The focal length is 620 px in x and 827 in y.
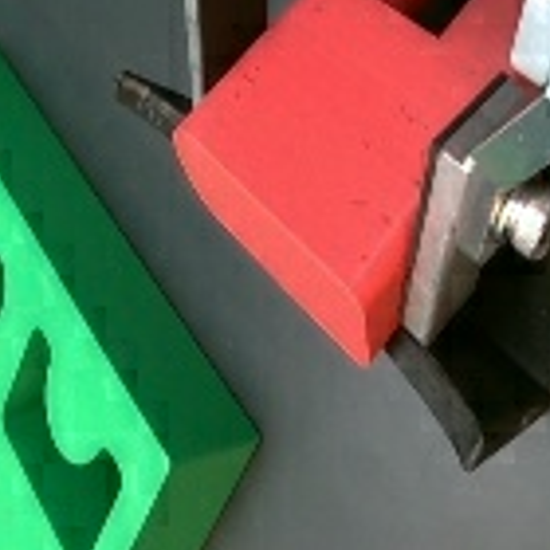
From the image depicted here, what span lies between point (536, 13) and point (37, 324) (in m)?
0.188

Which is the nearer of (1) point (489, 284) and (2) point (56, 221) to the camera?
(1) point (489, 284)

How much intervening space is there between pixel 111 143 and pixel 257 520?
0.467 ft

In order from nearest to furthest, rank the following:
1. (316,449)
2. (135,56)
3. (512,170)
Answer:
(512,170)
(316,449)
(135,56)

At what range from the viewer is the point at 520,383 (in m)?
0.160

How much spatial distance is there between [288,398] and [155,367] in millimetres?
49

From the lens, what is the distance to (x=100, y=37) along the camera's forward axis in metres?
0.289

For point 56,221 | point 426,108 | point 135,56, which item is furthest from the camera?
point 135,56

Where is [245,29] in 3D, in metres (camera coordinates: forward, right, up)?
(0.169, -0.008, 0.050)

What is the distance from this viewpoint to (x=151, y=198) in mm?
268

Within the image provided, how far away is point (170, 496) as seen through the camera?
201 mm

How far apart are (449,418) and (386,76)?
0.191 ft

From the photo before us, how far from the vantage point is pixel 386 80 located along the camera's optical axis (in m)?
0.138

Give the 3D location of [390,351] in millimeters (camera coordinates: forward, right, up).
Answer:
(141, 27, -13)

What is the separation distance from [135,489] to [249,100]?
0.104 metres

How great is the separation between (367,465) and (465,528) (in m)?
0.036

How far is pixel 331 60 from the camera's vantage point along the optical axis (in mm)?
145

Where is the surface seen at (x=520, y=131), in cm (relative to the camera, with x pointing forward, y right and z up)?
(10.8, 4.3, 1.9)

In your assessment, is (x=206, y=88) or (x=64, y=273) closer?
(x=206, y=88)

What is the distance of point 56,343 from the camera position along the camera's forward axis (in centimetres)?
22.3

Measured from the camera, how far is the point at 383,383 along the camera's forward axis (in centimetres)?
20.5

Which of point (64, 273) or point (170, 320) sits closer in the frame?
point (64, 273)

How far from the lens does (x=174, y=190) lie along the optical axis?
260 millimetres
